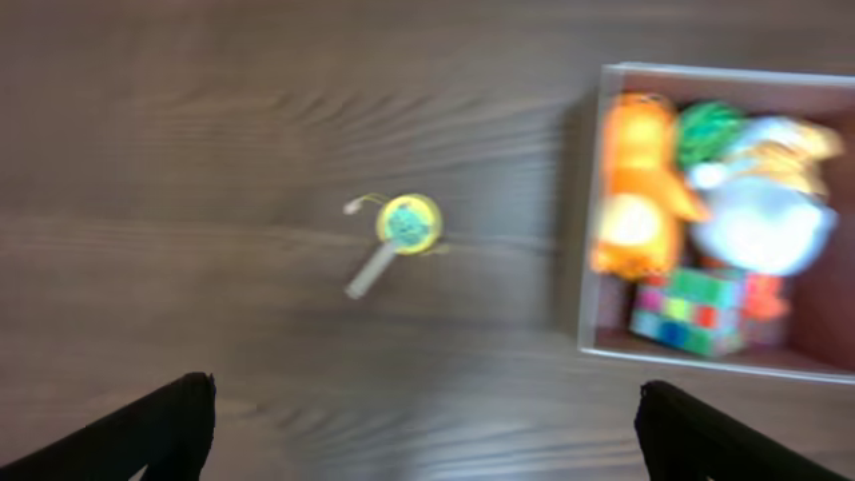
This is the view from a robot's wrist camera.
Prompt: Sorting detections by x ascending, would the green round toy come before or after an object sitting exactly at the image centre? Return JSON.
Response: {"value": "after"}

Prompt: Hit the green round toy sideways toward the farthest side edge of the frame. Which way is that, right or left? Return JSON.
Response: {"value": "left"}

